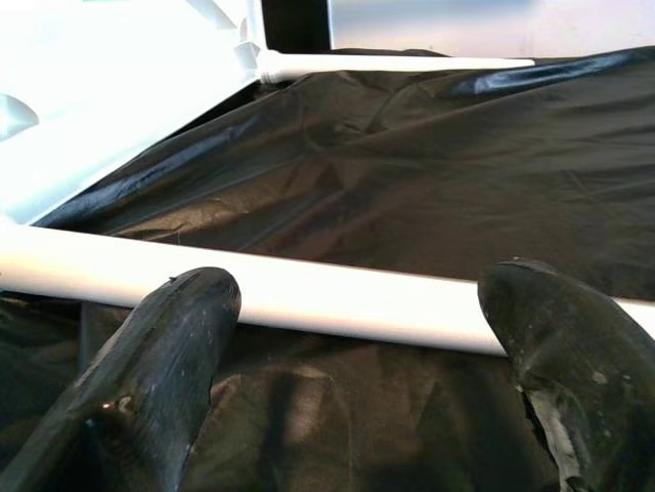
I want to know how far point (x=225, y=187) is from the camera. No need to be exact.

12in from the camera.

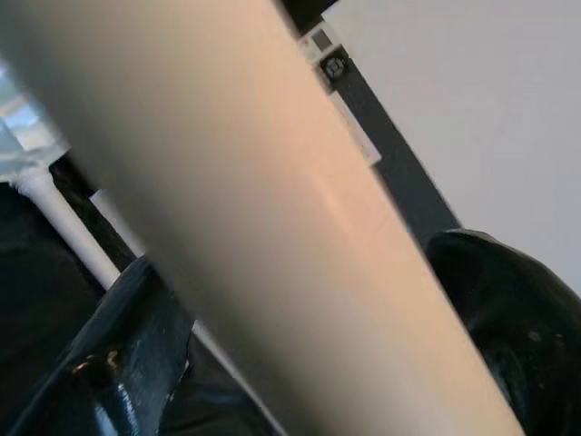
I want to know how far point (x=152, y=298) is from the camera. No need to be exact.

3in from the camera.

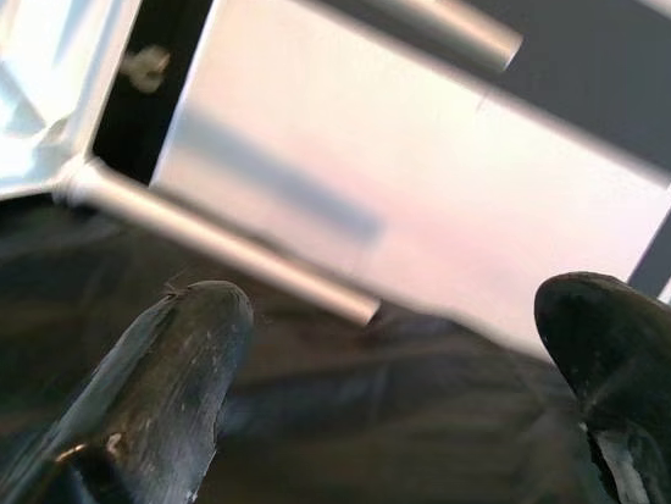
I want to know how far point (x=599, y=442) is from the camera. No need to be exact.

3in from the camera.

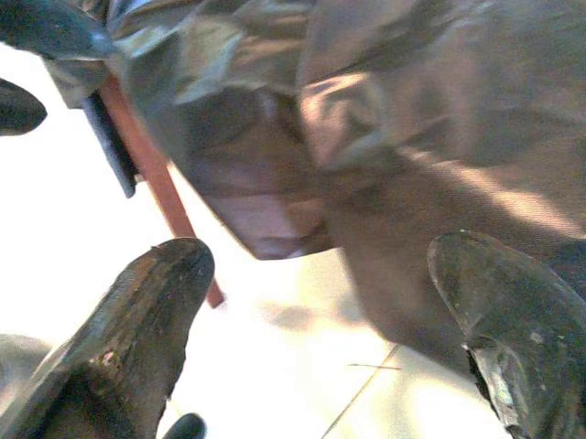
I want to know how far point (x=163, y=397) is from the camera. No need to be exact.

3in from the camera.

